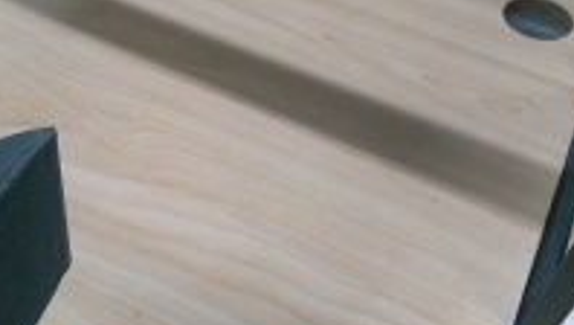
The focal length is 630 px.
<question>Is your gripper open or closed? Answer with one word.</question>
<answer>Open</answer>
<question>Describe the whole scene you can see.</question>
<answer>I see a pale, wood-grained surface with a dark, blurry-edged band running diagonally across it. There is a dark round opening or recess near the top right corner. Dark parts that look like my gripper's fingers show at the left and right edges, with nothing held between them.</answer>
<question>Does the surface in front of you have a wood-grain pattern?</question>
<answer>Yes, it does.</answer>
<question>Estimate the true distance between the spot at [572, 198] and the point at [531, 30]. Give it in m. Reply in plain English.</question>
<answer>About 0.145 meters apart.</answer>
